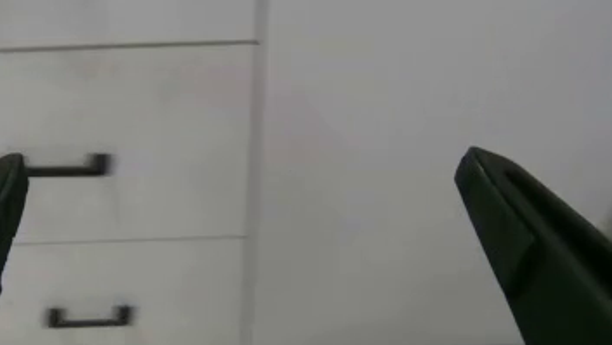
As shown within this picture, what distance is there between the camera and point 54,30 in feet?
1.467

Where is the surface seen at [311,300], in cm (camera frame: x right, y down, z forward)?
(0.4, 15.4, 68.7)

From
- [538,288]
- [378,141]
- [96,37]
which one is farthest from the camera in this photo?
[378,141]

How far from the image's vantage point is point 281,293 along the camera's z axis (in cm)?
67.3

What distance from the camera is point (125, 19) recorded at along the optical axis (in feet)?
1.485

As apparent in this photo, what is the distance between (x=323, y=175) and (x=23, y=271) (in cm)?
34.6

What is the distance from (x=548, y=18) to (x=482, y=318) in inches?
15.52

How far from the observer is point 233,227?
599 mm

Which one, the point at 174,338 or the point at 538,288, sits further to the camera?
the point at 174,338

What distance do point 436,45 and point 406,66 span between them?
0.029 m

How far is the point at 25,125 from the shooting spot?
0.489 m

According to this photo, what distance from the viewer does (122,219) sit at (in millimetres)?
567

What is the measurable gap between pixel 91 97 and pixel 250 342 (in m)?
0.385

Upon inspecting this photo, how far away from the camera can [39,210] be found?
545 millimetres

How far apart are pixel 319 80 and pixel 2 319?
46.5 centimetres

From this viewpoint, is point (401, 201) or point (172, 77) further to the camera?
point (401, 201)

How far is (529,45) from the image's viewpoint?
0.538 metres

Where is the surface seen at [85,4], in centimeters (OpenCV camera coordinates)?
(-17.6, -13.5, 44.0)

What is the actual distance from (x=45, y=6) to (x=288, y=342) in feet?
1.624

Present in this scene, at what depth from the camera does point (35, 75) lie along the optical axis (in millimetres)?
465

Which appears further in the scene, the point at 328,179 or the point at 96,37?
the point at 328,179

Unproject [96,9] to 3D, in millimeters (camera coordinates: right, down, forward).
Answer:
(-169, -132, 444)

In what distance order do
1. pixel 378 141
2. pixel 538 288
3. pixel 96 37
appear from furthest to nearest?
pixel 378 141, pixel 96 37, pixel 538 288
